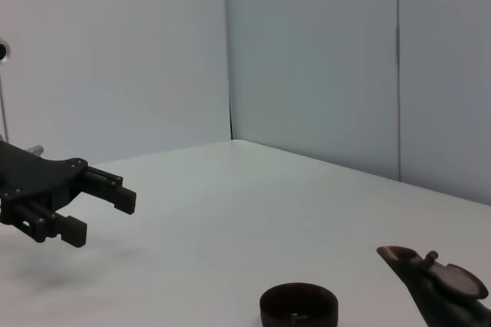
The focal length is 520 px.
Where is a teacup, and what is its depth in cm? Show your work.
Position in the image: (298, 305)
Edges: (260, 304), (337, 304)
Span in the image = 337 - 260 = 77 px
True span ≈ 5.3 cm
Depth = focal length × true span / span in the image = 520 × 5.3 / 77 = 35.8 cm
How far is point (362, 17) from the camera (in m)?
0.711
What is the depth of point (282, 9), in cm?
84.5
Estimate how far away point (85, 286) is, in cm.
43.9
